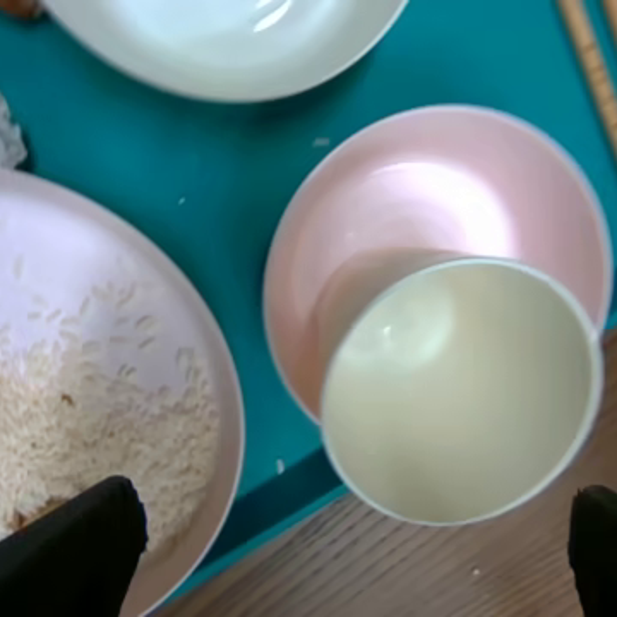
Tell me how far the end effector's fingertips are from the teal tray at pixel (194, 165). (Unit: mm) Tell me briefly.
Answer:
The fingertips are 150 millimeters from the teal tray.
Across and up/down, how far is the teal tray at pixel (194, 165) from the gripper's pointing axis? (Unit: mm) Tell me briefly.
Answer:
Move 59 millimeters to the left and 31 millimeters up.
